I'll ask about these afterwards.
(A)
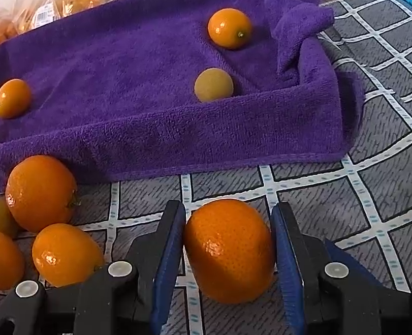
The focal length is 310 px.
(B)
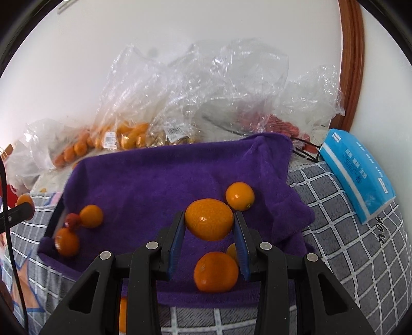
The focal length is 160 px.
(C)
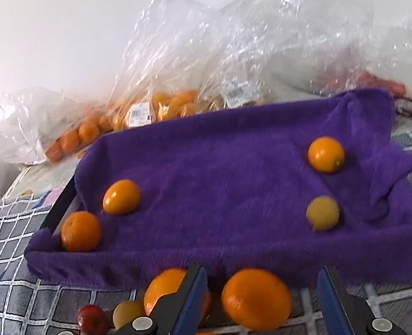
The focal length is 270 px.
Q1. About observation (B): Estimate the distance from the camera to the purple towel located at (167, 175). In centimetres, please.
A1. 23.5 cm

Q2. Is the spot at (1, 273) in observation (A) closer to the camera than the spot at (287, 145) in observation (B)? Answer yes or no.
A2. yes

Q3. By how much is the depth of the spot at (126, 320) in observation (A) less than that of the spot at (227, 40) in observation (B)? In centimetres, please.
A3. 18.6 cm

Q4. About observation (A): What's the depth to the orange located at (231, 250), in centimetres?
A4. 10.1 cm

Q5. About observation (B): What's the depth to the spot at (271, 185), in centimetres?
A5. 17.7 cm

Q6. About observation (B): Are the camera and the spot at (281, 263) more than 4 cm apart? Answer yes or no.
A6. yes

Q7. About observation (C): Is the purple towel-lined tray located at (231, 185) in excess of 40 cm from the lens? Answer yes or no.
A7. no

